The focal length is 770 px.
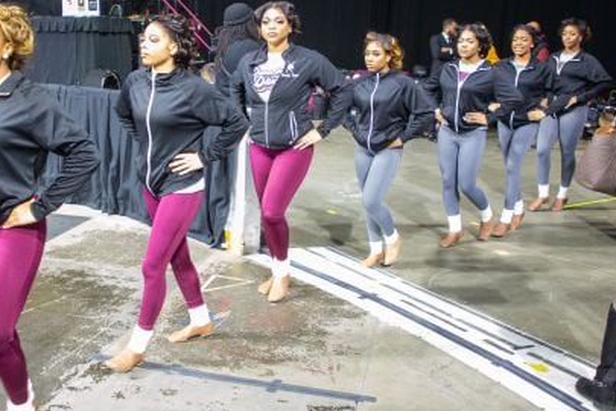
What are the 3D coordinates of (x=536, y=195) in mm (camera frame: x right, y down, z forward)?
(2480, -115, 8756)

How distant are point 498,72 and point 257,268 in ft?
8.83

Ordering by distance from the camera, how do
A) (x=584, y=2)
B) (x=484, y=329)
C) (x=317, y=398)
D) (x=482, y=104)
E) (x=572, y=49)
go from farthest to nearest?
(x=584, y=2)
(x=572, y=49)
(x=482, y=104)
(x=484, y=329)
(x=317, y=398)

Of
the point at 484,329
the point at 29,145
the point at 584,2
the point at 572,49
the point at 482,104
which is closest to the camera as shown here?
the point at 29,145

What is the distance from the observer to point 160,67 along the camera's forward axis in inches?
144

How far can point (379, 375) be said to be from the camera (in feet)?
12.6

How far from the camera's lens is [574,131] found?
7.74 metres

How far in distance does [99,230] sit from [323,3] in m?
13.5

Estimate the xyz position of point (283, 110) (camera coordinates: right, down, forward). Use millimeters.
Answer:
(-150, -575, 4633)

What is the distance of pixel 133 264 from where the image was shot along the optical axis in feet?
17.8

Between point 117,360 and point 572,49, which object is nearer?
point 117,360

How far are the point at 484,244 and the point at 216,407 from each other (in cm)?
373

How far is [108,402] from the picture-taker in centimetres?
337

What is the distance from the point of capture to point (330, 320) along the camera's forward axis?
4.54 m

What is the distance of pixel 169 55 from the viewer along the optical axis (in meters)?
3.61

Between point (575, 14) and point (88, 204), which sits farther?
point (575, 14)

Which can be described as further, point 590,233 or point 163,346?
point 590,233

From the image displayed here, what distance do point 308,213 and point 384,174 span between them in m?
2.00

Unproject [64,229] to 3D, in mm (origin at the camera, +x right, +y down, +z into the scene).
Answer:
(-2057, 202, 6317)

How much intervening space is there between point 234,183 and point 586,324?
2.59 metres

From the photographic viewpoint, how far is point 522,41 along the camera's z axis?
696 centimetres

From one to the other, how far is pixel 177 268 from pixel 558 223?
4.61m

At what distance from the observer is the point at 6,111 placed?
8.54 ft
